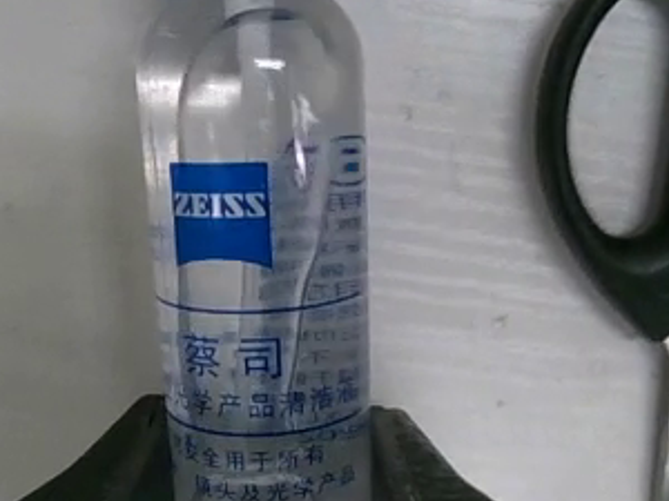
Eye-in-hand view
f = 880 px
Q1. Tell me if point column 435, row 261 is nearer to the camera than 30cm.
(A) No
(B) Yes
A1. (B) Yes

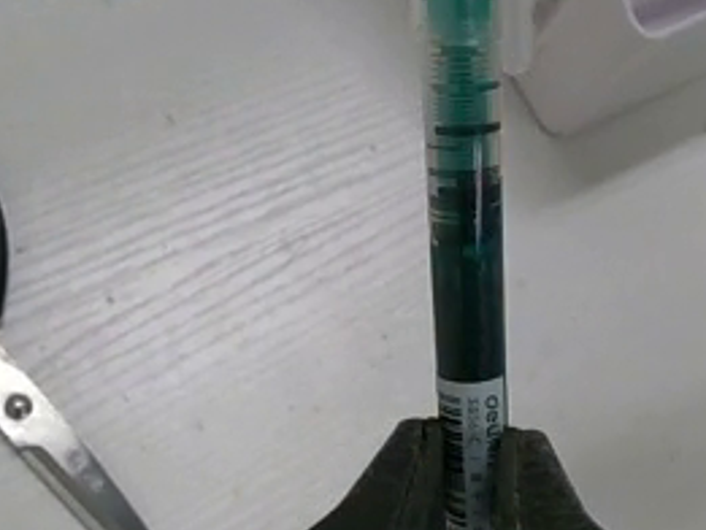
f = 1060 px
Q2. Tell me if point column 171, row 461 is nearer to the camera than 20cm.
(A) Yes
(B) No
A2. (B) No

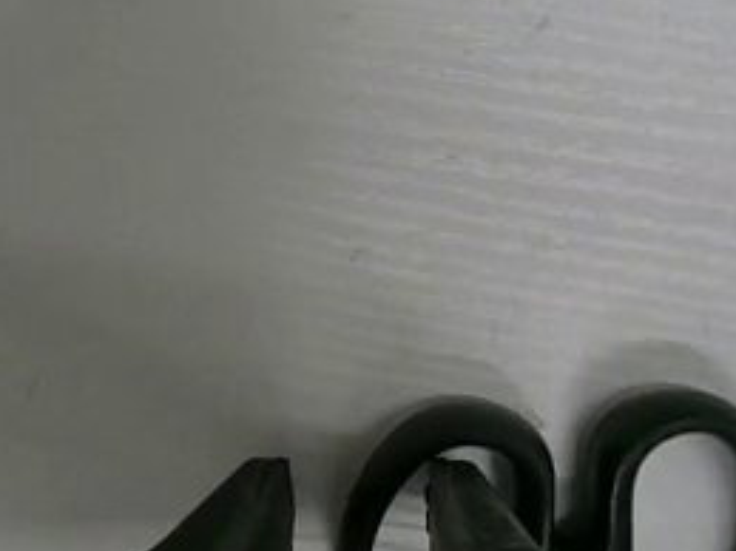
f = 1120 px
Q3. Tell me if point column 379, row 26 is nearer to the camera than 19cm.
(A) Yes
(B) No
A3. (A) Yes

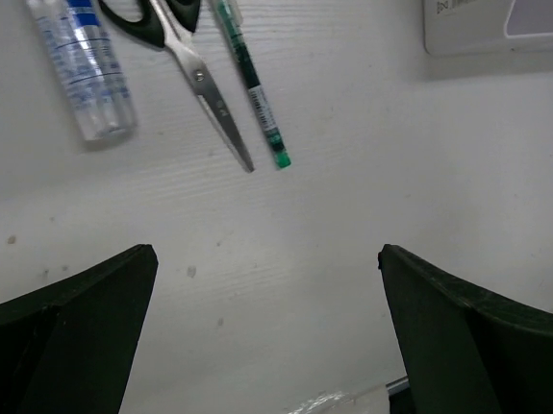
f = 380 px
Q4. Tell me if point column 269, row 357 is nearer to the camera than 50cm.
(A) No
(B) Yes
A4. (B) Yes

